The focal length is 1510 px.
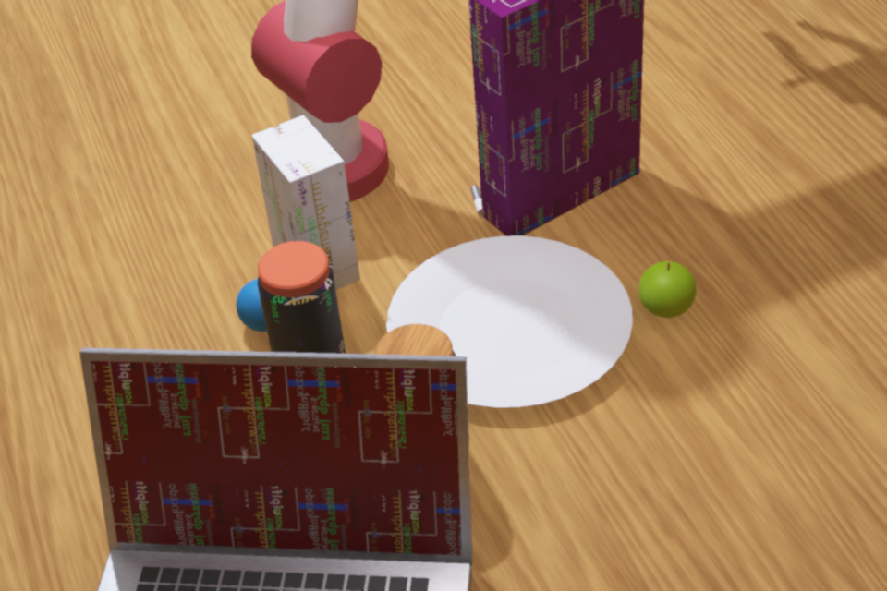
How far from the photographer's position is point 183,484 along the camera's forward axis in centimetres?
135.4

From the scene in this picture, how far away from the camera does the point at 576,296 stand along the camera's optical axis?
1607 mm

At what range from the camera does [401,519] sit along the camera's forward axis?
134.3 cm

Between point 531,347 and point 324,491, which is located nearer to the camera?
point 324,491

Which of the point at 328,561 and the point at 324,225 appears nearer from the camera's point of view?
the point at 328,561

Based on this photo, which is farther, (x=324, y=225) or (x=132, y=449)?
(x=324, y=225)

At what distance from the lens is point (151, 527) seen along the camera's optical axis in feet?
4.520

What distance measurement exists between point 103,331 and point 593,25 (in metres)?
0.615

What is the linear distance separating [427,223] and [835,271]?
1.489 ft

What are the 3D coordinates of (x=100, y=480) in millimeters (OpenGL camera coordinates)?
(-310, -167, -1363)

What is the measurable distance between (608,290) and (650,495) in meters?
0.267

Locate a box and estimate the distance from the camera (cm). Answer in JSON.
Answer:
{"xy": [307, 194], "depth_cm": 154.7}

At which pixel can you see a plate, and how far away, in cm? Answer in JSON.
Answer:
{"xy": [520, 316], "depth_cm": 159.5}

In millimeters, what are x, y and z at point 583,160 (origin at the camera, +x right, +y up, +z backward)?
(156, 151, -1685)

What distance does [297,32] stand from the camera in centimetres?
164.1

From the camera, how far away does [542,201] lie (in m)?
1.681

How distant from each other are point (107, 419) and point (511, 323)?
45.4cm

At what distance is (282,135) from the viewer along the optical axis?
1.583 meters

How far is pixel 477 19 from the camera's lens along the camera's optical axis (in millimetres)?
1529
